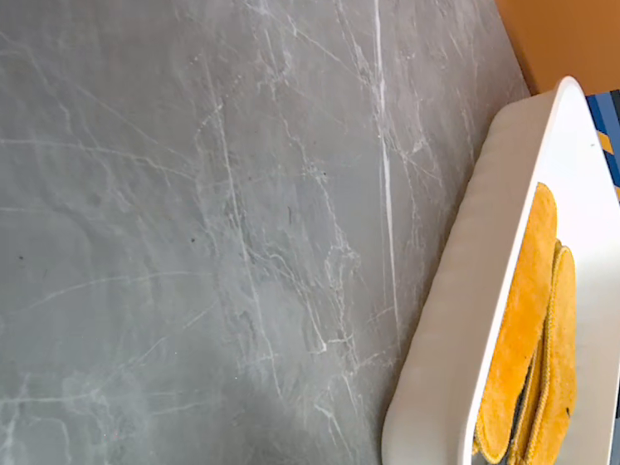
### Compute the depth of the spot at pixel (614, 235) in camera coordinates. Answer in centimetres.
Approx. 51.3cm.

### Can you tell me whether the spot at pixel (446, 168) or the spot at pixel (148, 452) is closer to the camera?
The spot at pixel (148, 452).

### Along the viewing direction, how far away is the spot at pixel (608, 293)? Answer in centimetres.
Approx. 51.2cm.

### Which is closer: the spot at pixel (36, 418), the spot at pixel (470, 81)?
The spot at pixel (36, 418).

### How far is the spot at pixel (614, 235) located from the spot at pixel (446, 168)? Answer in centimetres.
Approx. 23.5cm.

